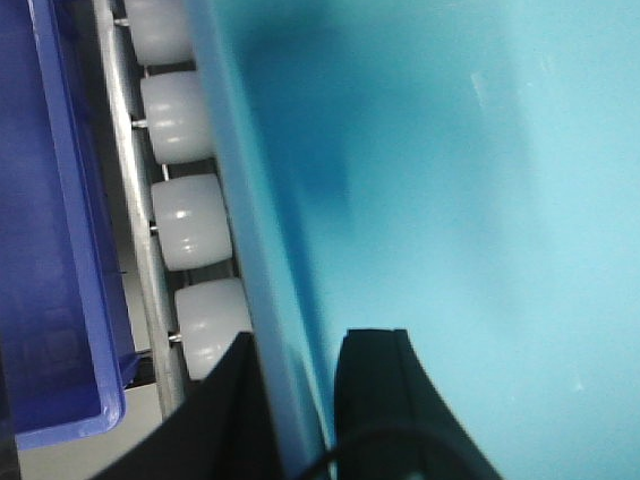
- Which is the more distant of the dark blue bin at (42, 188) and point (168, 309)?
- The dark blue bin at (42, 188)
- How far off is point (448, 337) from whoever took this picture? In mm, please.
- 205 mm
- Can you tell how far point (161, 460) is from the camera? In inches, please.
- 3 in
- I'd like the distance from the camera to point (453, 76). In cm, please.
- 20 cm
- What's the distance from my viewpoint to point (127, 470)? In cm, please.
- 7 cm
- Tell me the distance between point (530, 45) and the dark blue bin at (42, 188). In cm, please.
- 56 cm
